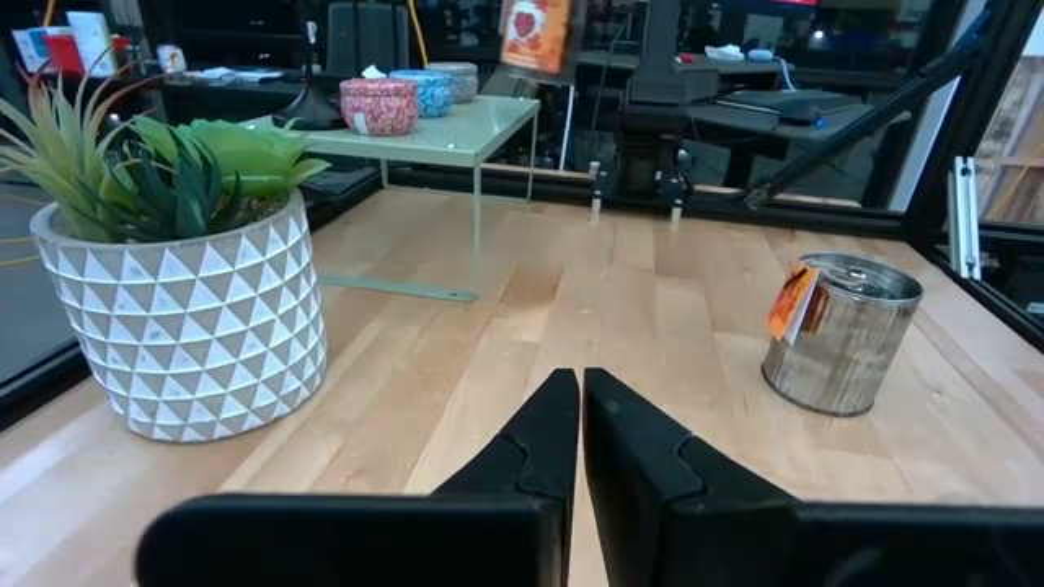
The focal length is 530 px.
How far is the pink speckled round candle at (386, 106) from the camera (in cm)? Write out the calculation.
Real size ≈ 6.1 cm
Edge pixels: (341, 106), (416, 106)
Size in pixels = 416 - 341 = 75 px
Depth = focal length · real size / size in pixels = 530 · 6.1 / 75 = 43.1 cm
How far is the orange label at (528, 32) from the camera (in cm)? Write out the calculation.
Real size ≈ 6.0 cm
Edge pixels: (506, 30), (566, 38)
Size in pixels = √((566 - 506)² + (38 - 30)²) = 61 px
Depth = focal length · real size / size in pixels = 530 · 6.0 / 61 = 52.1 cm
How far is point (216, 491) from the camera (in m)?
0.269
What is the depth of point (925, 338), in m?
0.452
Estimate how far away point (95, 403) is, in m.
0.324
